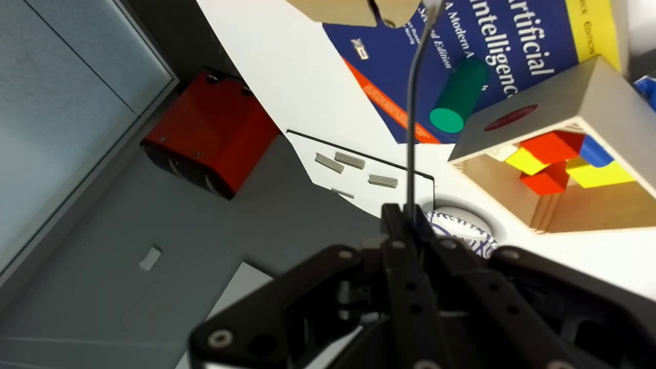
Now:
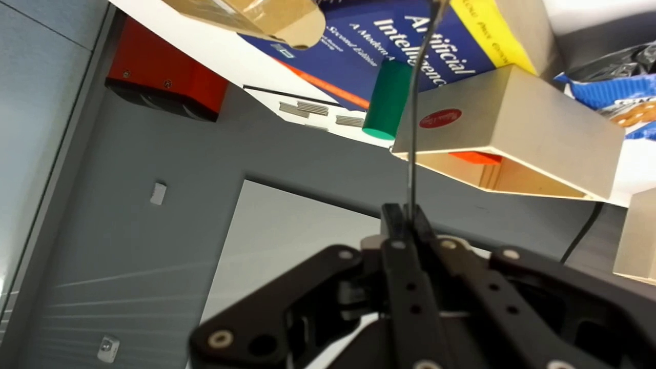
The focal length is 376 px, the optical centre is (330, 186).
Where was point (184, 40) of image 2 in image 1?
[252, 64]
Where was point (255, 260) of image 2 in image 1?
hidden
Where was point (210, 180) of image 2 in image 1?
[207, 256]
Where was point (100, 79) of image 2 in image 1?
[136, 139]
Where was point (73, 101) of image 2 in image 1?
[103, 154]
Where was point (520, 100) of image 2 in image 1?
[605, 87]
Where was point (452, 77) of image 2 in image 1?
[527, 81]
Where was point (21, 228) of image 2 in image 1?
out of view
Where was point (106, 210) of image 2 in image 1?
[89, 264]
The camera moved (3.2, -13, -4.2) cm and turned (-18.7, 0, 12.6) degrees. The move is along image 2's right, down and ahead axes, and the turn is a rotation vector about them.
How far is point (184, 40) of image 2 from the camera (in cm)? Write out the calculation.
Match in image 1: (252, 64)
Lens distortion: small
Corrected for the turn = (252, 64) rotated by (18.7, 0, -12.6) degrees = (194, -67)
Parallax in y = -67 - 40 = -107 px
Pixels from centre = -67 - 186 = -253 px
Depth = (focal length · move down - pixels from centre · move ahead) / parallax = (376 · (-13) - (-253) · (-4.2)) / (-107) = (-4888 - 1062.6) / (-107) = -5950.6 / (-107) = 55.6 cm
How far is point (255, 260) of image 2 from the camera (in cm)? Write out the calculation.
Match in image 1: hidden, so can't triangulate
Estimated depth ≈ 208.6 cm
